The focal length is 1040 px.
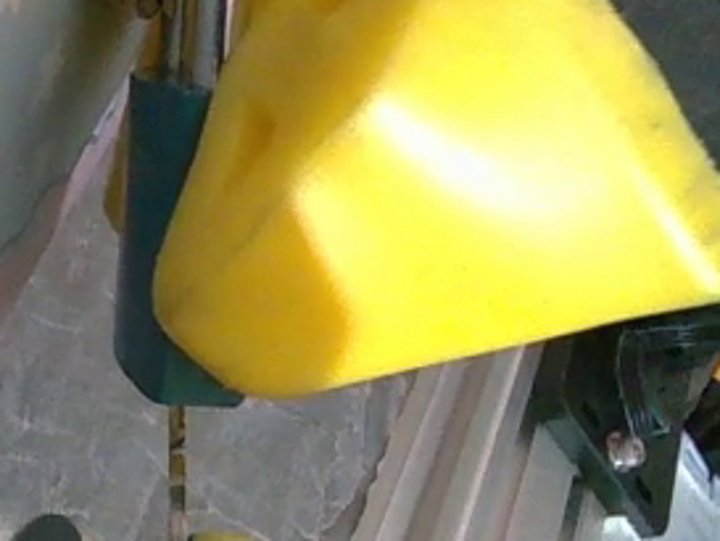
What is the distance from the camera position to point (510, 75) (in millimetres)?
63

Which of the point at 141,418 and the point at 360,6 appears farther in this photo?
the point at 141,418

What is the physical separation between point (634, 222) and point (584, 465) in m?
0.300

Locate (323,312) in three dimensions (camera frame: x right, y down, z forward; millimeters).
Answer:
(-3, 3, 71)

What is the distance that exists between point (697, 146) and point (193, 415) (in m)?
0.173

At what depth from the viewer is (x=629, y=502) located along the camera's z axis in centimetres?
36.0

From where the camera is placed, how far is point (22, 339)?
19.6 cm

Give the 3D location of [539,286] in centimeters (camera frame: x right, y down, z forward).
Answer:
(1.1, 0.1, 7.0)

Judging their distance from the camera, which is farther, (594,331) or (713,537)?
(713,537)

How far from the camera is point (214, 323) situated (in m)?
0.072

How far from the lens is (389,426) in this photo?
284 millimetres

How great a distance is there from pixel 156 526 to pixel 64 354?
0.040 metres

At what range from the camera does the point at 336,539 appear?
0.834ft

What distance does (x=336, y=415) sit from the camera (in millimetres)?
267

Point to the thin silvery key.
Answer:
[178,486]

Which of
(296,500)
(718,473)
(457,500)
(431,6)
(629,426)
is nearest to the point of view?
(431,6)

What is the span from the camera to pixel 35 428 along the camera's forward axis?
193mm
